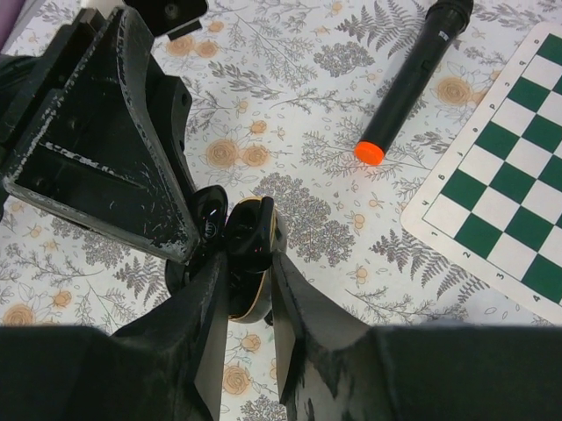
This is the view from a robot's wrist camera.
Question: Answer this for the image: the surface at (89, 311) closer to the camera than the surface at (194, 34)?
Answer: yep

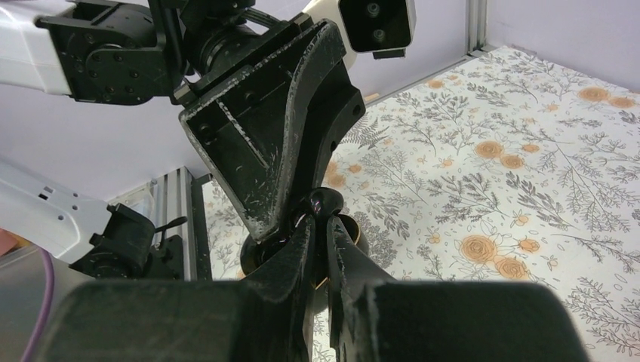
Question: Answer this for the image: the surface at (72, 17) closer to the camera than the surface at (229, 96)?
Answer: nope

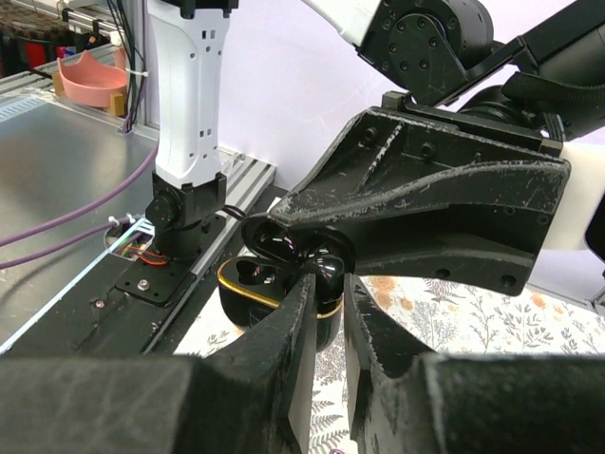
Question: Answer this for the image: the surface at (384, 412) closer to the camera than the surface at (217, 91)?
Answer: yep

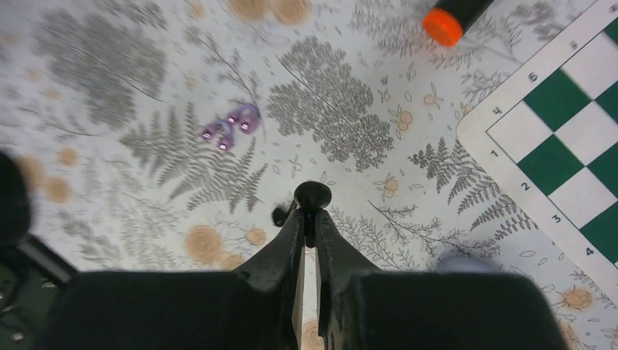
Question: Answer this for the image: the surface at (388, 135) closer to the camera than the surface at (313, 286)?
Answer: nope

